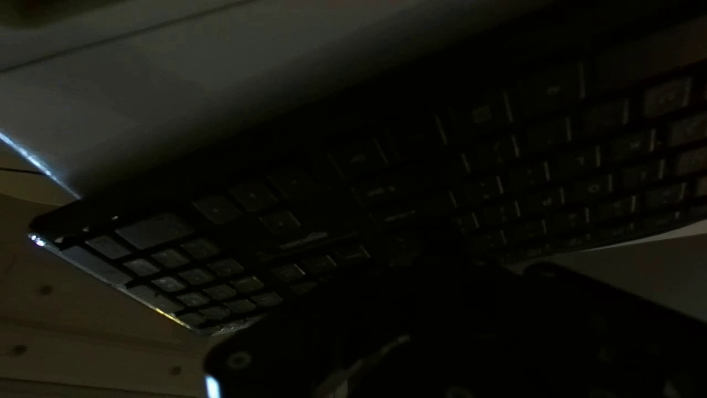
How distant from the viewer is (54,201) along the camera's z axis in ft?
1.490

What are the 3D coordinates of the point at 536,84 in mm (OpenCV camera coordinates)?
(60, -38, 134)

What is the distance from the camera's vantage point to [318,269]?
215 mm

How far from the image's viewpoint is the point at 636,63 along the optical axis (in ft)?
0.423

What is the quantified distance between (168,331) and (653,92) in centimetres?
155.9

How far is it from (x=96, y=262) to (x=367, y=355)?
0.162 meters

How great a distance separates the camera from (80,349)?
122.6 centimetres

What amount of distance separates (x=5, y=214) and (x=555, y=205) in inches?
61.08

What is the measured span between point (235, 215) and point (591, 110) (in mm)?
147

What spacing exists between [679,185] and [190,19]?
201 mm

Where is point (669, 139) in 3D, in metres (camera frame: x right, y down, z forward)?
(0.118, -0.023, 0.153)

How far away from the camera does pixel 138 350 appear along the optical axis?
1326mm

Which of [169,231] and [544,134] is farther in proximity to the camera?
[169,231]

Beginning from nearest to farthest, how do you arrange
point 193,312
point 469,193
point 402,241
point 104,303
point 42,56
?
1. point 42,56
2. point 469,193
3. point 402,241
4. point 193,312
5. point 104,303

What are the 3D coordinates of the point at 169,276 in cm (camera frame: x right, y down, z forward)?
(-9.9, 4.0, 21.6)

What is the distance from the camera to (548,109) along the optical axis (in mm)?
142

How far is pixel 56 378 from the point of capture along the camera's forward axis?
1155 mm

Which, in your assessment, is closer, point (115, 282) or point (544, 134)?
point (544, 134)

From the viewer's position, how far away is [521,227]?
192 mm

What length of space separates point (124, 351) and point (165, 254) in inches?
53.27

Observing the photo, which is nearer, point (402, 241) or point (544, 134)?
point (544, 134)

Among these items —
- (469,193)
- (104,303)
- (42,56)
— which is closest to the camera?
(42,56)

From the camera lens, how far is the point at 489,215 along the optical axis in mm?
184
